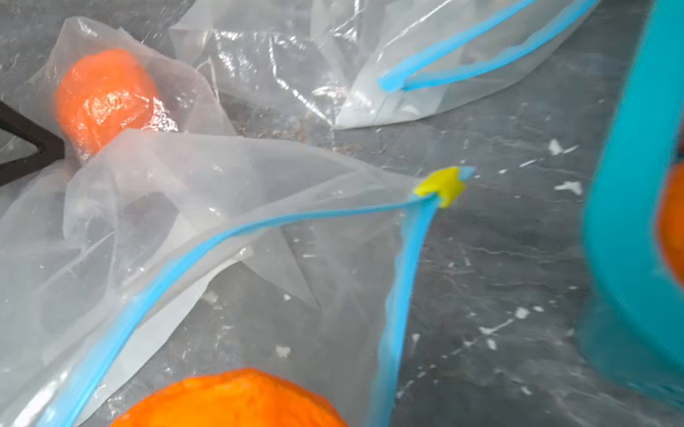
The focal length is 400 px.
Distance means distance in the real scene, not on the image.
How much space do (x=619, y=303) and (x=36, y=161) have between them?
303mm

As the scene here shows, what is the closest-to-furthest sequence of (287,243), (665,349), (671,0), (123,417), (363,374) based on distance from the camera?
(123,417), (665,349), (671,0), (363,374), (287,243)

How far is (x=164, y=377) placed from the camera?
0.193m

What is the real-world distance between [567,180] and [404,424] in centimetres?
14.7

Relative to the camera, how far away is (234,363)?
198 mm

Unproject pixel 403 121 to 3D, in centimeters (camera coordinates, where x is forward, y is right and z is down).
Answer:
(27.0, 3.4, -5.3)

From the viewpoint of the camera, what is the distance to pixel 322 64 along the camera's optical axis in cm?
26.9

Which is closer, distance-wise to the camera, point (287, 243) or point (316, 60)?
point (287, 243)

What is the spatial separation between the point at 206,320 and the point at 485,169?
17.5cm

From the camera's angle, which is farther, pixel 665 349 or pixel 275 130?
pixel 275 130

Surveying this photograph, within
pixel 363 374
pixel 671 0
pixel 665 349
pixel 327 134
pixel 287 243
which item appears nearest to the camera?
pixel 665 349

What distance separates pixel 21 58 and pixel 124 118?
213 mm

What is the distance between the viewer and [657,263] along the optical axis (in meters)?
0.113

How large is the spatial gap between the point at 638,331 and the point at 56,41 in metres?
0.449

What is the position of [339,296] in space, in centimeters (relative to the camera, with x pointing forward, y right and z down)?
(21.6, -0.3, 4.1)

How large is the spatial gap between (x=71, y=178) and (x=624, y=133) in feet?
0.926

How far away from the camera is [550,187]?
245mm

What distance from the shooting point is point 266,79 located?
287 millimetres

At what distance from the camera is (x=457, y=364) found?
7.87 inches

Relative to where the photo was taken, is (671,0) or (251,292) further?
(251,292)

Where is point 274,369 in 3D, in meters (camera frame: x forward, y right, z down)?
(0.197, -0.035, 0.074)

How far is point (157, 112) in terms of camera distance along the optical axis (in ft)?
0.835

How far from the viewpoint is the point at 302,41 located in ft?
0.902
